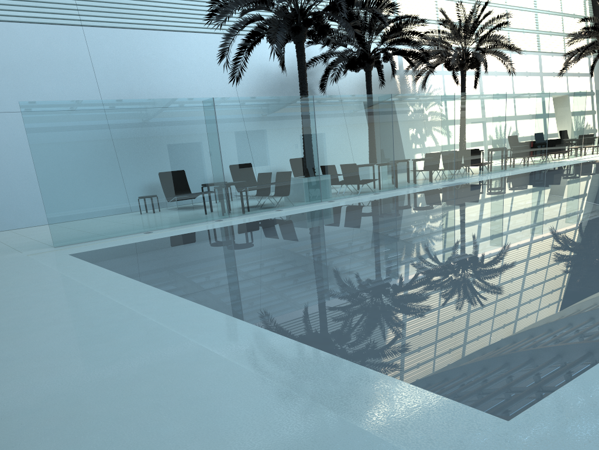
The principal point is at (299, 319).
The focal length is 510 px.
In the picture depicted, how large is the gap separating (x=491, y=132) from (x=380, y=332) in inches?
641

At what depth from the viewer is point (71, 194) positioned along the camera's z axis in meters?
9.97

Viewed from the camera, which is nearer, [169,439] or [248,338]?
[169,439]

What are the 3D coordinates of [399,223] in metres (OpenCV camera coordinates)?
(1.77, -1.70, 8.99)

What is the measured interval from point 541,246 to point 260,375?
175 inches

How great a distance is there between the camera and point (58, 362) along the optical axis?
372cm

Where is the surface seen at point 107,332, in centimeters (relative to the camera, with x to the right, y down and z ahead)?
(-163, 11, 432)

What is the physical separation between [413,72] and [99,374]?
74.8 feet

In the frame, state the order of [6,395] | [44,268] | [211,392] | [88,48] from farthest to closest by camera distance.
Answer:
[88,48]
[44,268]
[6,395]
[211,392]

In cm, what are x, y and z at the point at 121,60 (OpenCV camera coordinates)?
(-576, -838, 1649)

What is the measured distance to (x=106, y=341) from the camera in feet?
13.4

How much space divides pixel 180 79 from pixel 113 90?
2453 millimetres

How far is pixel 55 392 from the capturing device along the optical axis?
3217 millimetres

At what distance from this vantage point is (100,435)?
104 inches

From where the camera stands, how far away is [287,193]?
12972 mm

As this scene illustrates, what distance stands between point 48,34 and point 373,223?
12687 mm

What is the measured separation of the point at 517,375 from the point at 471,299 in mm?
1570

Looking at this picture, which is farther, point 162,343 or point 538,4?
point 538,4

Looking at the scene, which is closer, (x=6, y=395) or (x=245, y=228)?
(x=6, y=395)

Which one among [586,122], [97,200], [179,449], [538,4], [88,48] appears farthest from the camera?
[538,4]

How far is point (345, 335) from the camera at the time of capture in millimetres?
3833

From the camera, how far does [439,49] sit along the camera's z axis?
23219 mm

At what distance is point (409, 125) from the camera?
15070 mm
